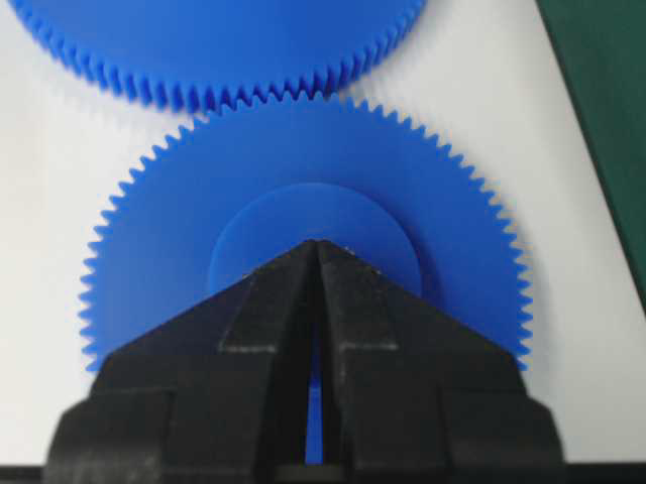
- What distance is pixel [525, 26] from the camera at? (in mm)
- approx. 206 millimetres
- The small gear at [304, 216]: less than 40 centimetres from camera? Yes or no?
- yes
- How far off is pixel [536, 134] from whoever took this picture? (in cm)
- approx. 20 centimetres
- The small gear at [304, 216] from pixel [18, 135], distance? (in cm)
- approx. 9 centimetres
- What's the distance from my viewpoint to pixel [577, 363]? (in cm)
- approx. 19 centimetres
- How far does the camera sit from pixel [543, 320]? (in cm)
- approx. 19 centimetres
